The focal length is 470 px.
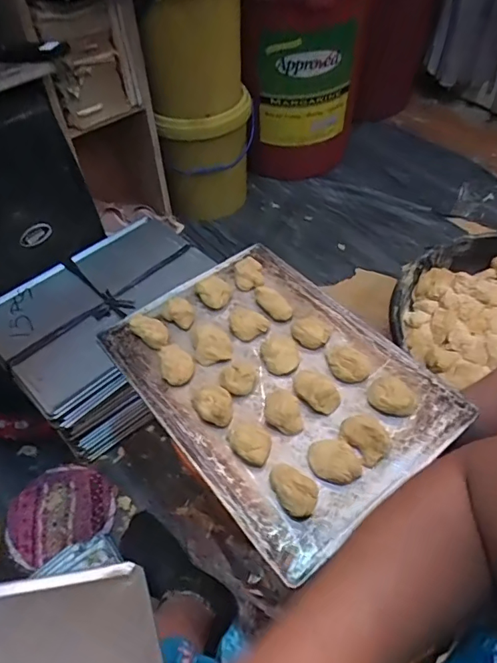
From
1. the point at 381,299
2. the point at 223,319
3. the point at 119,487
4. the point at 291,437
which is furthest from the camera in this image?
the point at 381,299

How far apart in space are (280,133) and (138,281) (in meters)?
0.705

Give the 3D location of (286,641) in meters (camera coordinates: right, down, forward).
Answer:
(0.021, 0.170, 0.256)

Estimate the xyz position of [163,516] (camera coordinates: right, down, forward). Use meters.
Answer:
(-0.156, 0.340, 0.862)

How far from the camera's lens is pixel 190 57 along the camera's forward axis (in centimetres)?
109.8

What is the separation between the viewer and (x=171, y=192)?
1.359m

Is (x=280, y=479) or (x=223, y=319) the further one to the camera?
(x=223, y=319)

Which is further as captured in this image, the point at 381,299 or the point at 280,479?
the point at 381,299

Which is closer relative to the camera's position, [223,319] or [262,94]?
[223,319]

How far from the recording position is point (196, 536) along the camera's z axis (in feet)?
2.742

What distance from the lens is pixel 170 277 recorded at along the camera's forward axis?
3.255 ft

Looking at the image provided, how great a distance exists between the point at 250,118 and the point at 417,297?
0.719 meters

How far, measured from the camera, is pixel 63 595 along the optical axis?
0.428 m

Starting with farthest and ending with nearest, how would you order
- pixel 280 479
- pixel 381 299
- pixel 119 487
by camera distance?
pixel 381 299, pixel 119 487, pixel 280 479

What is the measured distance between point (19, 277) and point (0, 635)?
780 millimetres

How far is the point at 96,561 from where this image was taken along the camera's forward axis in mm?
760

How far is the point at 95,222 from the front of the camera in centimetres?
107.5

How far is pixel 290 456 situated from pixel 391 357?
210 mm

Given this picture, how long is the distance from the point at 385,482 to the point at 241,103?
1092 millimetres

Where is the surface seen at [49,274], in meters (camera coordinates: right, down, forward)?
(-0.441, -0.127, 1.038)

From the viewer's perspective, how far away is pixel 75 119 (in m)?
1.008

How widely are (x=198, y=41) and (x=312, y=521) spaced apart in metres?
1.044

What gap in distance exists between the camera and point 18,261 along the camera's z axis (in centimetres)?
99.7
